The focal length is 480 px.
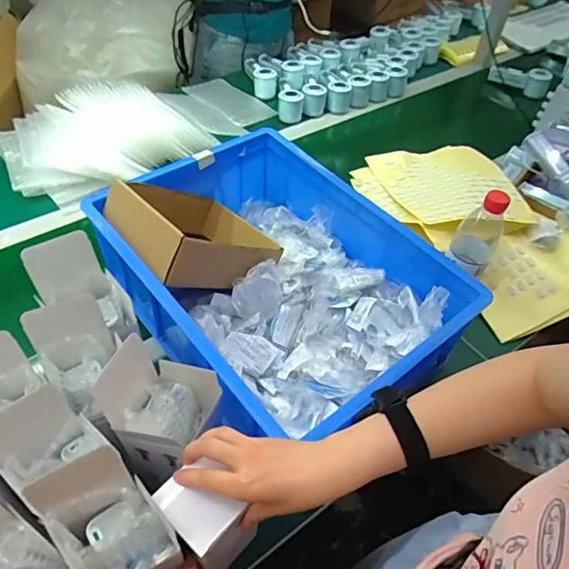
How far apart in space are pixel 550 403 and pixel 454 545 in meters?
0.15

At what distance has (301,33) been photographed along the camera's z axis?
1.35m

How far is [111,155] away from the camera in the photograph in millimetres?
888

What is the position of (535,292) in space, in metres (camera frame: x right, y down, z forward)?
(0.394, 0.013, 0.758)

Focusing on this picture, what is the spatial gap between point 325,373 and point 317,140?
727 mm

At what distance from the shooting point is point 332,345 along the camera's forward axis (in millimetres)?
677

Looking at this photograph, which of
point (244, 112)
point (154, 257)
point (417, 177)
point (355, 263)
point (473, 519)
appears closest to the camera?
point (473, 519)

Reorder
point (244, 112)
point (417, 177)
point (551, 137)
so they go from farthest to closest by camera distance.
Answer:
point (244, 112) → point (551, 137) → point (417, 177)

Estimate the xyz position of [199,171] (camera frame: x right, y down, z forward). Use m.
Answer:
(-0.135, -0.181, 0.770)

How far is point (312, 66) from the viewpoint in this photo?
1174mm

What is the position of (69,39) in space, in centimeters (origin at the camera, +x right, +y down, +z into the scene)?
(-57.8, -65.7, 129.6)

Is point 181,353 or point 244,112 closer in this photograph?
point 181,353

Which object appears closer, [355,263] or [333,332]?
[333,332]

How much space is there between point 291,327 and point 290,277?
0.08 metres

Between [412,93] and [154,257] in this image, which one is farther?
[412,93]

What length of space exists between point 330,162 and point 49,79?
0.84 metres

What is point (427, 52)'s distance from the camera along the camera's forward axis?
1237 millimetres

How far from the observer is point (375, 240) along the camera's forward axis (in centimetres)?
72.2

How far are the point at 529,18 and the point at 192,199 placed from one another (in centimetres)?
117.2

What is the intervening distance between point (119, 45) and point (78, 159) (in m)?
0.63

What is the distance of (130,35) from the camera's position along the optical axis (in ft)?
4.22

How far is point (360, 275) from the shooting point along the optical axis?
708 mm

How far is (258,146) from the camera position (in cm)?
82.1
